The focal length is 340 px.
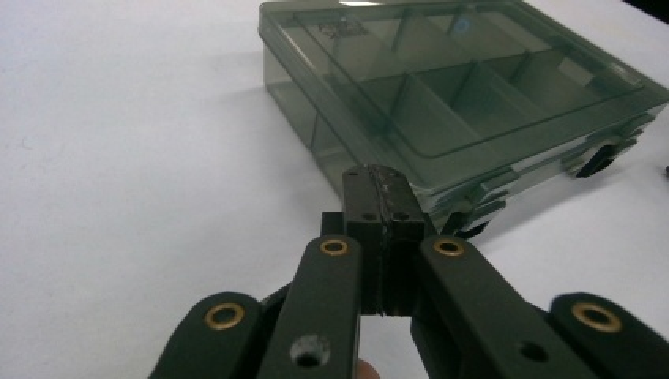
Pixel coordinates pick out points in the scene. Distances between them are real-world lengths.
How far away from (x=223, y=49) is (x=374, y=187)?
18.1 cm

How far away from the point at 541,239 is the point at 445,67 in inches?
3.94

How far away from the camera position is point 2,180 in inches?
5.42

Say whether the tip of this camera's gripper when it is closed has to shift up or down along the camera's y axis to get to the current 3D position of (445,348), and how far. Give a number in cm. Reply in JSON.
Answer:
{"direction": "down", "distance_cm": 2.8}

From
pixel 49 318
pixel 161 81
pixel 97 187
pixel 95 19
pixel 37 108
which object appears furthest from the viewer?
pixel 95 19

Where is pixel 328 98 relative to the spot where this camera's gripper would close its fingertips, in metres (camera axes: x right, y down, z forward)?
(-0.012, -0.039, 0.029)

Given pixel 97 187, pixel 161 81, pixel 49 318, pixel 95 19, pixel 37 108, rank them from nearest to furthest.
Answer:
pixel 49 318 → pixel 97 187 → pixel 37 108 → pixel 161 81 → pixel 95 19

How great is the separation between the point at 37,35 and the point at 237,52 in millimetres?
112

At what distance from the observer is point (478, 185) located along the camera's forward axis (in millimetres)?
130

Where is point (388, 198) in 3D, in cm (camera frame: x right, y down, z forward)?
(1.3, 0.2, 8.4)

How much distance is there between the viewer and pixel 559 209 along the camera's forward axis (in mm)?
186

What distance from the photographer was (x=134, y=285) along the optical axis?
0.122 metres

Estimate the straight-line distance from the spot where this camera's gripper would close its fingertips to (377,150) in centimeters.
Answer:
2.0

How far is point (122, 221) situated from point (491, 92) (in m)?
0.186

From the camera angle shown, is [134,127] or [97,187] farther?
[134,127]

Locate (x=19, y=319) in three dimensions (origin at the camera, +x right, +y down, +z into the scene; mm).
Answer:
(-101, 42, 109)

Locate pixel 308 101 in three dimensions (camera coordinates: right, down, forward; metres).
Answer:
(-0.012, -0.041, 0.160)

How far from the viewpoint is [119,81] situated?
187 mm

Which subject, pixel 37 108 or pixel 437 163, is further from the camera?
pixel 37 108

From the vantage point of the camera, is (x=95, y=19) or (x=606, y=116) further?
(x=95, y=19)

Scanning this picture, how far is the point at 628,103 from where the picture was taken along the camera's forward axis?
0.593 ft

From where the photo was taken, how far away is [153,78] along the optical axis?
193mm

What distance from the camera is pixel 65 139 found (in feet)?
0.512

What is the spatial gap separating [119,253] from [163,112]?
81 millimetres

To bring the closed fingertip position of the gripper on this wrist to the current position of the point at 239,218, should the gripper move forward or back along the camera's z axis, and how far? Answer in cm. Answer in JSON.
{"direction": "forward", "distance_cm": 3.5}

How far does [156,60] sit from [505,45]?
0.213 metres

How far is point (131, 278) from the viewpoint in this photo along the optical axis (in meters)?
0.123
